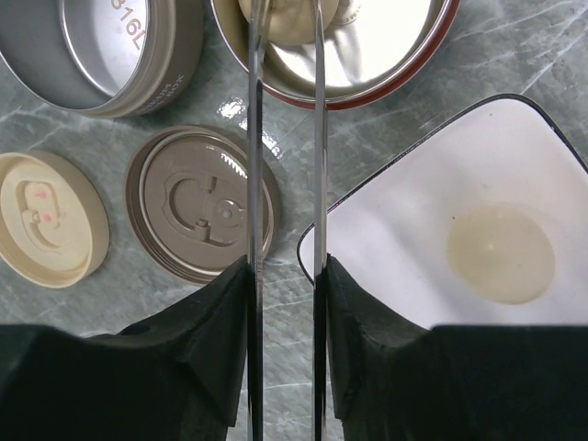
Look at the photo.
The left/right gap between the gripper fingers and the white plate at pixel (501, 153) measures eleven centimetres to the right.
